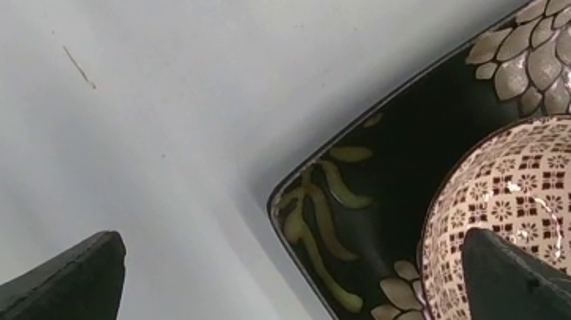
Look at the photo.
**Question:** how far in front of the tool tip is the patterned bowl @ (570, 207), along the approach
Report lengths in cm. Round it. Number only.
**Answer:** 9

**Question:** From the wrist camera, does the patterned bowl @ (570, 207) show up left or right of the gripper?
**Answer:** right

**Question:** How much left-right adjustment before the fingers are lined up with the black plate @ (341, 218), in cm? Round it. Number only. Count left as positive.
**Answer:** -2

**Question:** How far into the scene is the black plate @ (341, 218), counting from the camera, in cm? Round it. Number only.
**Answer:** 30

